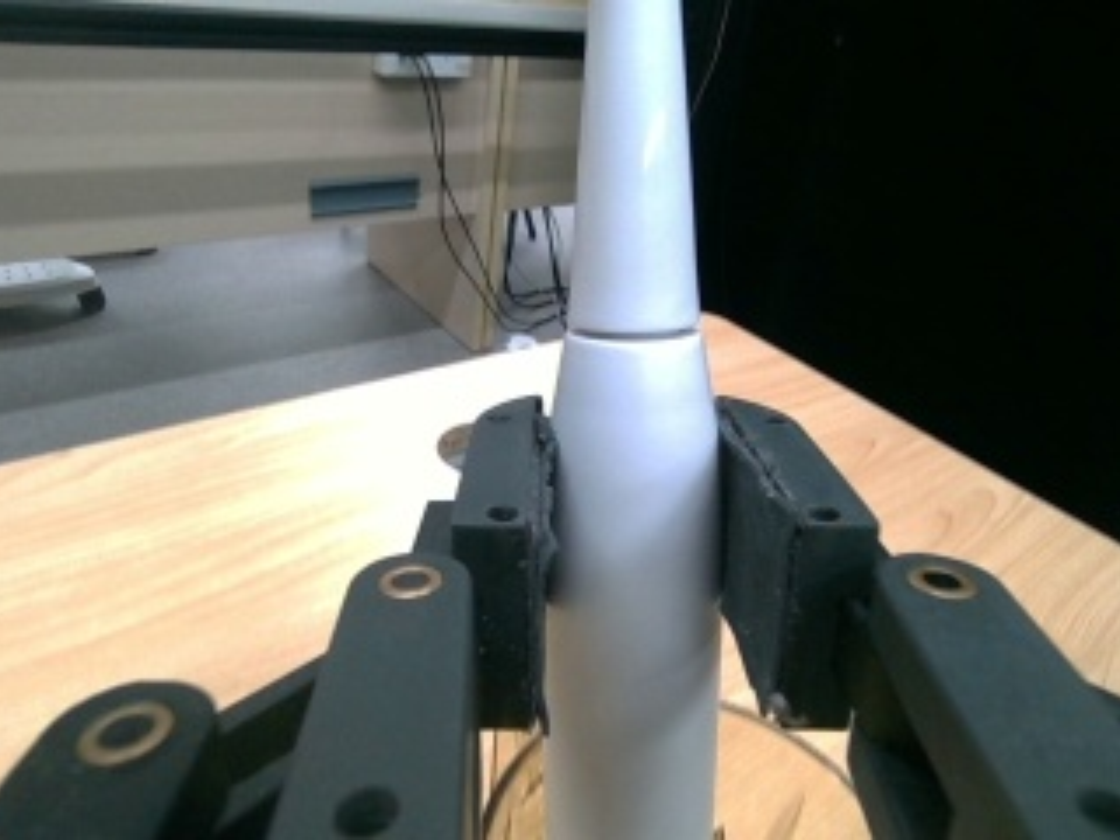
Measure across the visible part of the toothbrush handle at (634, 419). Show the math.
Actual size ≈ 2.0 cm
Edge pixels: (554, 419), (715, 419)
Size in the image = 715 − 554 = 161 px
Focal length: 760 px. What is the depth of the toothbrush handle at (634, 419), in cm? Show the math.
Depth = focal length × actual size / size in the image = 760 × 2.0 / 161 = 9.4 cm
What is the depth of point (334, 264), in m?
1.956
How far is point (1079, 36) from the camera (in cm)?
70.0
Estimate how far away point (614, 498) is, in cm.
9.3
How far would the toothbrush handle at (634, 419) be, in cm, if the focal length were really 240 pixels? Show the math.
Depth = focal length × actual size / size in the image = 240 × 2.0 / 161 = 3.0 cm
